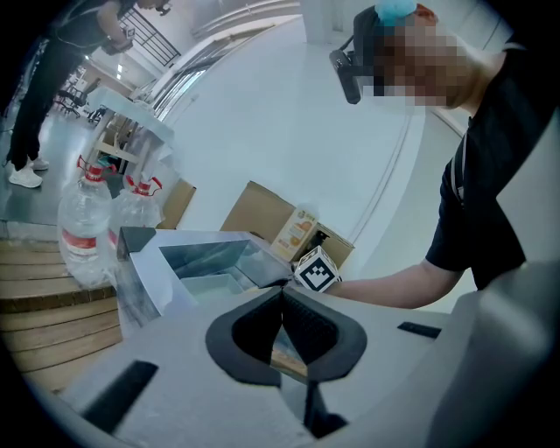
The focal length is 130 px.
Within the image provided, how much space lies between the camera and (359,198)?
55.6 cm

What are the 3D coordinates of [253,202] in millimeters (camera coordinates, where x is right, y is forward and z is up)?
(-139, 663, 103)

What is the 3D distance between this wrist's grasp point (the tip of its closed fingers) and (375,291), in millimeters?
231

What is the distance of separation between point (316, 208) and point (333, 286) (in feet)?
1.317

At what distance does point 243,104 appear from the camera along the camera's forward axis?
0.777 m

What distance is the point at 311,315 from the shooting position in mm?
68

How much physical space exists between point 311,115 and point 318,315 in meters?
0.911

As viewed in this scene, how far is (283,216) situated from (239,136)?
2.031ft

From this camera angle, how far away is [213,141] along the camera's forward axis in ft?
2.646

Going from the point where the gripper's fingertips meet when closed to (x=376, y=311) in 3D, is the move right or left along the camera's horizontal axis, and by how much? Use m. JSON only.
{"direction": "right", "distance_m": 0.049}

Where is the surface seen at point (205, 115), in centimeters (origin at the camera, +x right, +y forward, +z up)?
(-66.9, 88.2, 95.9)

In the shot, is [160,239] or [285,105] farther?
[285,105]

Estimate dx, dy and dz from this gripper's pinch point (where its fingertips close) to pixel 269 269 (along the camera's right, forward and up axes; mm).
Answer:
(-45, 347, -118)

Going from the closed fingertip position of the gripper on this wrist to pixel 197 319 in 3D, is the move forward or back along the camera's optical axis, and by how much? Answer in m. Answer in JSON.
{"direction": "back", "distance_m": 0.056}

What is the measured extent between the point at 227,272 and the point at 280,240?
0.225 metres

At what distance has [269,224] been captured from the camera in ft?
2.068

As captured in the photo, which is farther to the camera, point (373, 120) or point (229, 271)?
point (373, 120)

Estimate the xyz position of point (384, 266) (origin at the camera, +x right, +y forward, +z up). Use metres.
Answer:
(0.513, 0.531, -0.217)

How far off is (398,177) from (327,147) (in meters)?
0.390

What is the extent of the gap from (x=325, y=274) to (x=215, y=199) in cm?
73.6

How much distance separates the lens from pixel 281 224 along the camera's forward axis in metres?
0.617

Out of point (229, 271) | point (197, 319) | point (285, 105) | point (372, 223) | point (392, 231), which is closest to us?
point (197, 319)

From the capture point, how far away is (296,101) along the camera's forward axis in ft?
2.218

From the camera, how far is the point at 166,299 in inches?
4.30

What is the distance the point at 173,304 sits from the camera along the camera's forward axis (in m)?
0.111

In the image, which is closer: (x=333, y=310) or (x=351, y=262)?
(x=333, y=310)

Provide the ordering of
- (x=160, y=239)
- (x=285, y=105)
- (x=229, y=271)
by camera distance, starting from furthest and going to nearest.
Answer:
(x=285, y=105)
(x=229, y=271)
(x=160, y=239)
